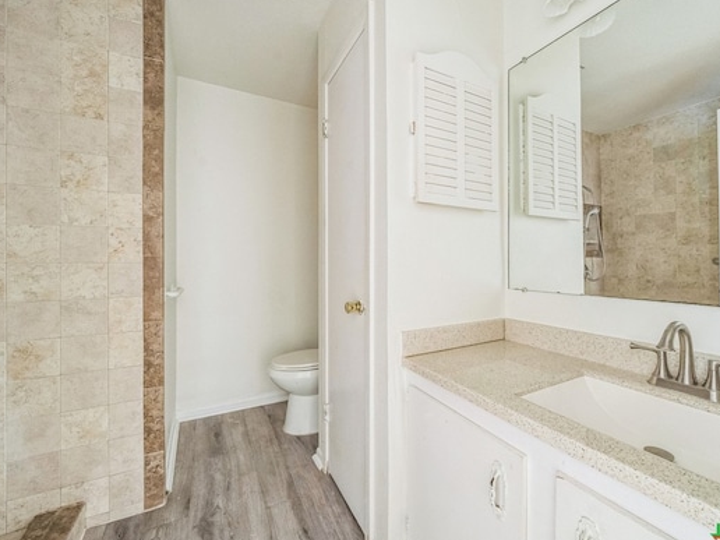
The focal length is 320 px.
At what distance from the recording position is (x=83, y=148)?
142cm

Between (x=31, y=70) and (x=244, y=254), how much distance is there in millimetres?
1449

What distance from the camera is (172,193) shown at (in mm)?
2018

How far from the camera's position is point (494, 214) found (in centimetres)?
133

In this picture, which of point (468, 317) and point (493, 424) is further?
point (468, 317)

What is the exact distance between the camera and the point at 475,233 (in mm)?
1281

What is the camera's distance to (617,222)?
100 centimetres

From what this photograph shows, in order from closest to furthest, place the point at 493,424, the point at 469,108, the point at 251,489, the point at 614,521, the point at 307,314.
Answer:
the point at 614,521, the point at 493,424, the point at 469,108, the point at 251,489, the point at 307,314

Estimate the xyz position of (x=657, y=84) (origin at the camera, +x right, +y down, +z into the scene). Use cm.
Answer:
(92, -57, 92)

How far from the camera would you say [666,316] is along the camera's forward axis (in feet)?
2.87

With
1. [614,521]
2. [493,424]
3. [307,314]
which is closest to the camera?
[614,521]

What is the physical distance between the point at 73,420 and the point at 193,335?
3.34ft

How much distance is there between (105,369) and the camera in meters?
1.46

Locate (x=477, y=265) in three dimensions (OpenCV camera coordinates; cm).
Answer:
(49, -2, 129)

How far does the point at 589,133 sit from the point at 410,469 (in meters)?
1.33

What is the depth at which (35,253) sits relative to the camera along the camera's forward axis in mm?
1366

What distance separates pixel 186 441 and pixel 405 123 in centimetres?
222

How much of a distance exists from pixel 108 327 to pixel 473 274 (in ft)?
5.10

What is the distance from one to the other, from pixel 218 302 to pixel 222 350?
1.21 feet

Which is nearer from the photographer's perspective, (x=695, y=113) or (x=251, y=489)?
(x=695, y=113)

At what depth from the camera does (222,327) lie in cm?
251

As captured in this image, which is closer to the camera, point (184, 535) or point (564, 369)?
point (564, 369)

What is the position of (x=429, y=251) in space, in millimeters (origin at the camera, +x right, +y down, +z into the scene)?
(262, -68, 1178)
